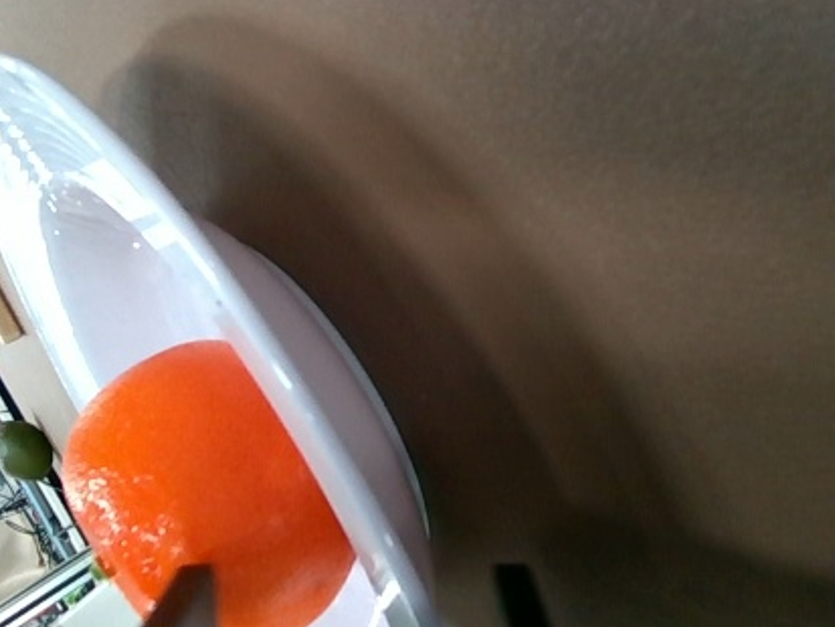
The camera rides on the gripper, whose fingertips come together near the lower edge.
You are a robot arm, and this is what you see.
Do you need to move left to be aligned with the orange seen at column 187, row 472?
Yes.
